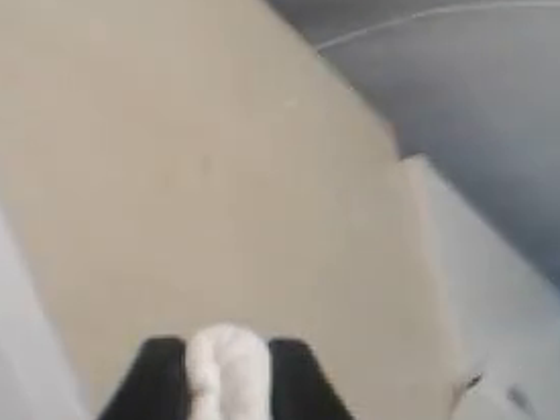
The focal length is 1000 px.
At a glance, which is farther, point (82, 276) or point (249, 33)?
point (249, 33)

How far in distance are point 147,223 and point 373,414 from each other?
0.936 ft

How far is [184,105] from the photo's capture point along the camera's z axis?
559 millimetres

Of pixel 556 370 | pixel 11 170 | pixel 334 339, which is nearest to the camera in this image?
pixel 11 170

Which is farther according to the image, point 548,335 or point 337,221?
point 548,335

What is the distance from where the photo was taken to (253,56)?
699 millimetres

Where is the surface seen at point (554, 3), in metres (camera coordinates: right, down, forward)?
(0.275, -0.208, 1.018)

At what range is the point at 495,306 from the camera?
1.154 m

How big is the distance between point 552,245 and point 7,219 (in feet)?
4.770

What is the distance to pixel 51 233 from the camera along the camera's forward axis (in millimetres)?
398

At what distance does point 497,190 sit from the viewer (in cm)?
147.5

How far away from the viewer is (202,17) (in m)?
0.628

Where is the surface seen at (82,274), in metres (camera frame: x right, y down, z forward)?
(-0.081, 0.026, 0.410)

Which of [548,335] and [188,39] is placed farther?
[548,335]

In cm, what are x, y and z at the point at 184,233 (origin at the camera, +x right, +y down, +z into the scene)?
(-4.9, 1.2, 51.1)

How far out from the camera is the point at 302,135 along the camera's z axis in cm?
74.4

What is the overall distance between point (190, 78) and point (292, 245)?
0.138 meters

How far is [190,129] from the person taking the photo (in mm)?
558

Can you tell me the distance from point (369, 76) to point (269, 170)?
1.608 feet

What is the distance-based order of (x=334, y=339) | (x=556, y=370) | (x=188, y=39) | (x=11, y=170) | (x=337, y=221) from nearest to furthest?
(x=11, y=170) < (x=188, y=39) < (x=334, y=339) < (x=337, y=221) < (x=556, y=370)

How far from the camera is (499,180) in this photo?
1435 mm

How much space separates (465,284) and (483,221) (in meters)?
0.224

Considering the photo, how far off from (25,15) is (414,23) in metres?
0.657
